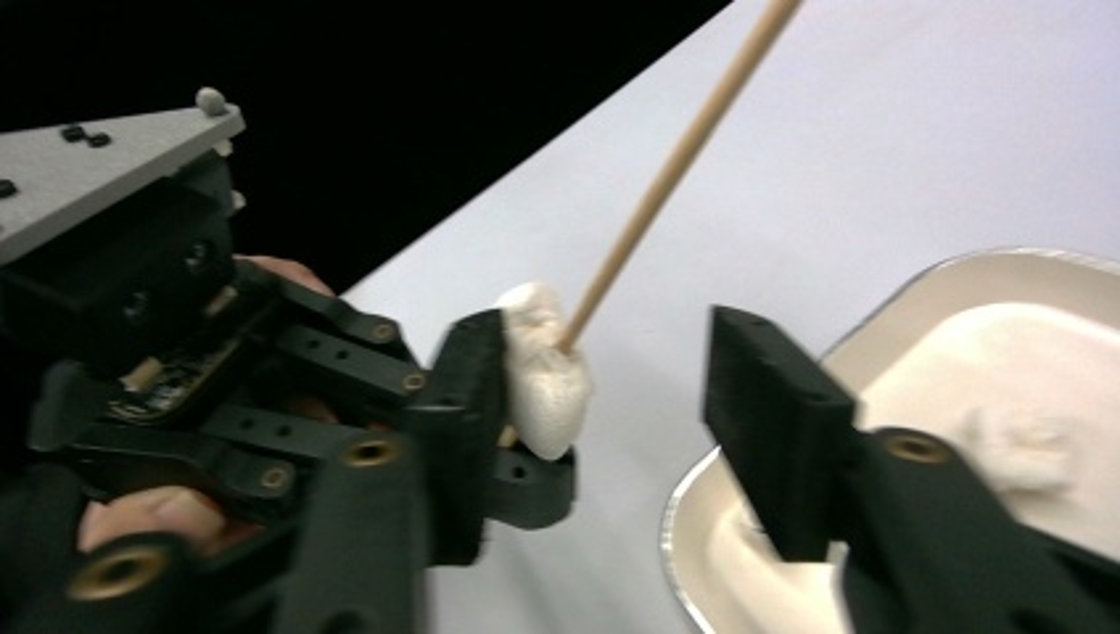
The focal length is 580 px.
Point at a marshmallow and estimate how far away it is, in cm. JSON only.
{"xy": [545, 373], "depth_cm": 9.5}
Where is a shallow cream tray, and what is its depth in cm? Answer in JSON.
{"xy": [994, 336], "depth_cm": 17.7}
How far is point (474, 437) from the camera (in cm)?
7.3
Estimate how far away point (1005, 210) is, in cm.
21.0
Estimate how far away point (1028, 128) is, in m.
0.232
